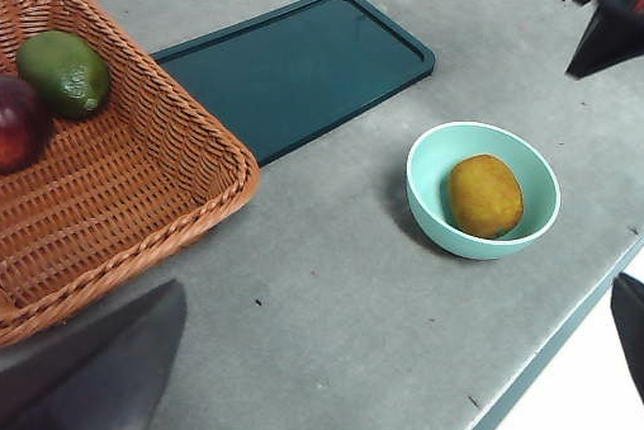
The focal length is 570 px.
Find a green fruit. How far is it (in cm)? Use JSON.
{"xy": [57, 61], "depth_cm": 42.8}
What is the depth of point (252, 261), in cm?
41.7
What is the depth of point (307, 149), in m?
0.499
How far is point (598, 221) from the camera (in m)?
0.504
